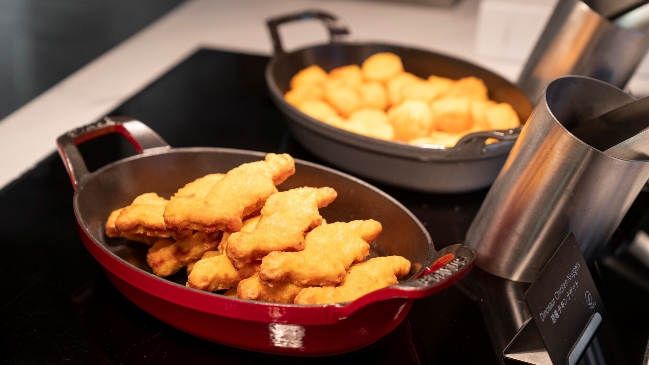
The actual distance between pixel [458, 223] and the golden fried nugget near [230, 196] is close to 22.3 centimeters.
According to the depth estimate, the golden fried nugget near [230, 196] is 54.8 centimeters from the camera.
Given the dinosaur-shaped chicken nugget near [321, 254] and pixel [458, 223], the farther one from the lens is pixel [458, 223].
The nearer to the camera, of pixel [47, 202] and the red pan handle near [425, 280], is the red pan handle near [425, 280].
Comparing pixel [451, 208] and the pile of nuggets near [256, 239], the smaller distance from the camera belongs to the pile of nuggets near [256, 239].
